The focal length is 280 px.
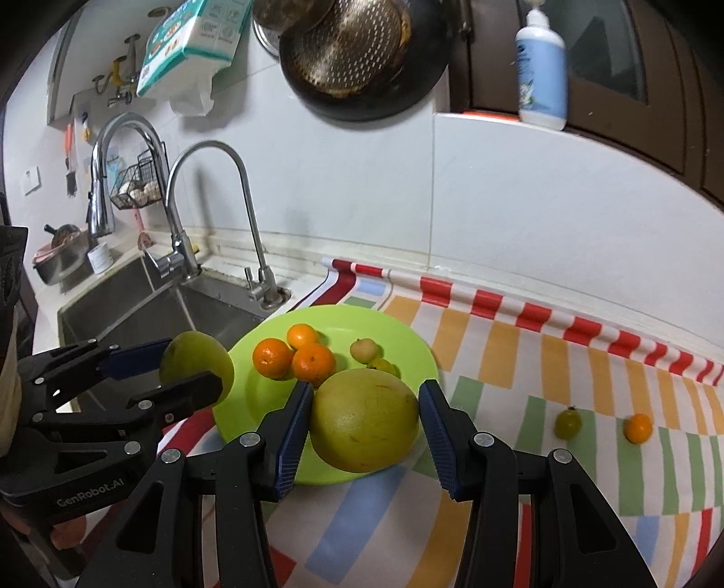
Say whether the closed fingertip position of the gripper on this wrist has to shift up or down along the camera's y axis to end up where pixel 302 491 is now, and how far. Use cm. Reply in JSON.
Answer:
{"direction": "down", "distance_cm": 10.3}

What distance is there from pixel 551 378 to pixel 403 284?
22.9 centimetres

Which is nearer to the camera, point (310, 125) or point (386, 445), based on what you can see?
point (386, 445)

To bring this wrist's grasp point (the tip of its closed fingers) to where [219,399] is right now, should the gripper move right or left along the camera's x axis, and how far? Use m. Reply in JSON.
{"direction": "left", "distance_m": 0.086}

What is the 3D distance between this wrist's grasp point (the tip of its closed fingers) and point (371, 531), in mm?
124

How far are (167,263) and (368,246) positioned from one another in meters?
0.42

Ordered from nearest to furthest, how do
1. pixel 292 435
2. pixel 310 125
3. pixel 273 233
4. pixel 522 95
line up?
pixel 292 435
pixel 522 95
pixel 310 125
pixel 273 233

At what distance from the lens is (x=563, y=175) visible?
0.22 meters

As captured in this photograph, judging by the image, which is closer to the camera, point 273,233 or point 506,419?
point 506,419

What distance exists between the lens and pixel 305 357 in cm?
25.2

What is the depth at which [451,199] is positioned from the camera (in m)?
0.30

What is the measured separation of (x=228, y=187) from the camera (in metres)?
0.47

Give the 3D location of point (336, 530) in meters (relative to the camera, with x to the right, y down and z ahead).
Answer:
(-0.021, 0.158, 0.155)

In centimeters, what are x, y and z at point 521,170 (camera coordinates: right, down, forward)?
(17.1, -15.5, 24.4)

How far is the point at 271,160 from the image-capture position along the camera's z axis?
38.7 centimetres

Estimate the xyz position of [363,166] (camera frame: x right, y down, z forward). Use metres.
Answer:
(-0.003, -0.190, 0.331)

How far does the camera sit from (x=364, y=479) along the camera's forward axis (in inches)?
7.47

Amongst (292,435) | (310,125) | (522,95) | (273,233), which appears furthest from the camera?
(273,233)

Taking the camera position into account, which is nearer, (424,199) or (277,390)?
(277,390)

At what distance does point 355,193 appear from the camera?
361 mm

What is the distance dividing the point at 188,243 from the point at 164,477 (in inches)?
23.05

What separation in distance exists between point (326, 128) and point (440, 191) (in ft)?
0.58

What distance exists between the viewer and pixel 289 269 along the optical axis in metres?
0.48

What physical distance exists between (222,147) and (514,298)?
40.0 centimetres

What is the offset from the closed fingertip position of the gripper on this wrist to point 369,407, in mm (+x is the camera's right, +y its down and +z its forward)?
(0, -1, -31)

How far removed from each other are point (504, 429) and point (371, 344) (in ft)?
0.51

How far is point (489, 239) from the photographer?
12.20 inches
